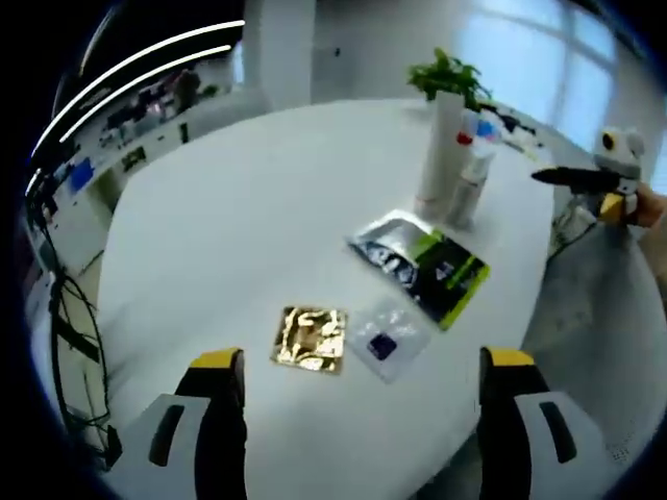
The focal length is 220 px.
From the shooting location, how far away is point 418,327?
0.202 m

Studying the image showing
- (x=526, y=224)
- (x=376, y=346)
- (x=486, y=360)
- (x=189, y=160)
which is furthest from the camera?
(x=189, y=160)

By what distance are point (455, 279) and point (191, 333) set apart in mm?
305

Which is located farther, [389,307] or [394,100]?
[394,100]

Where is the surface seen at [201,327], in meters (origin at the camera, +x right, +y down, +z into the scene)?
(-0.163, 0.076, 0.185)

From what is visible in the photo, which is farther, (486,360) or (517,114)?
(517,114)

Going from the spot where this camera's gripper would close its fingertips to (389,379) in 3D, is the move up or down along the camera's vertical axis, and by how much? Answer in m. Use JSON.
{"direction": "down", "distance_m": 0.056}

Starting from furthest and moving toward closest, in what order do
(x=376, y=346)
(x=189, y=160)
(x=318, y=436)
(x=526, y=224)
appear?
(x=189, y=160) → (x=526, y=224) → (x=376, y=346) → (x=318, y=436)

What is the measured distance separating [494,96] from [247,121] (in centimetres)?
213.6

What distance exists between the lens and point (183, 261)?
0.241 metres

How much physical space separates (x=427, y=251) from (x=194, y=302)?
290mm

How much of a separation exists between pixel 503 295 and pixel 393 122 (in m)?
0.731

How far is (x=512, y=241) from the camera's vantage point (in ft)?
0.967

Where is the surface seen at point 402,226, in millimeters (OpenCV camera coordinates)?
(66, -40, 296)

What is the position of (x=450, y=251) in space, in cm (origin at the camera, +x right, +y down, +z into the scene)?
(12.5, -0.6, 26.7)

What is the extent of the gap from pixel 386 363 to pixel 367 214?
0.206m

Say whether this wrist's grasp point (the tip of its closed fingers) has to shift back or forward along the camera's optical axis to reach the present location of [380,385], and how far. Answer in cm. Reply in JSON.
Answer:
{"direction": "forward", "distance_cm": 4.0}

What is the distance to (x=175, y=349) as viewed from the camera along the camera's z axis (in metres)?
0.163

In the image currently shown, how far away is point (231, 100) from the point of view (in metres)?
0.797

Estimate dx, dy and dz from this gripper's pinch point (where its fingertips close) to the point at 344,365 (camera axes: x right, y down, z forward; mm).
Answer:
(-6, 45, 53)

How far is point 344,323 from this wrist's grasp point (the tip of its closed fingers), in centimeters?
8.1

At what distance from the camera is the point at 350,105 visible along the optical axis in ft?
3.020

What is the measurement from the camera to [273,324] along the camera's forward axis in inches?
7.80

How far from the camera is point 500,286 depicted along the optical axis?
23.5 centimetres

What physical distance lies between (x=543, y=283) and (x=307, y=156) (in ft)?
1.683

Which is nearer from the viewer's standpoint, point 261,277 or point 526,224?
point 261,277

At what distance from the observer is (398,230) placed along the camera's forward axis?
289 mm
